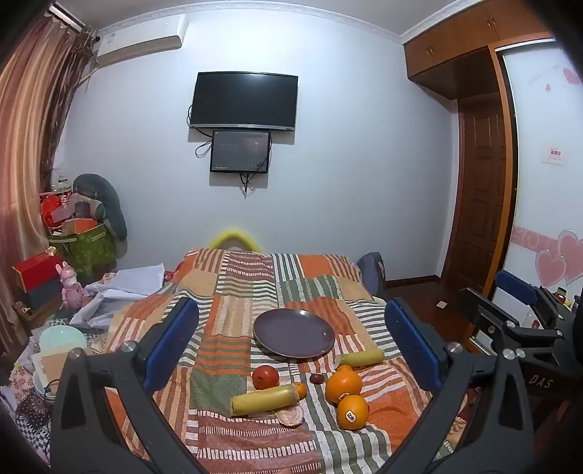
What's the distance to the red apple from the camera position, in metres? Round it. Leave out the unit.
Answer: 0.3
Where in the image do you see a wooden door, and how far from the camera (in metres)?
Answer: [481, 204], 1.5 m
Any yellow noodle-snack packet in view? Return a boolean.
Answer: false
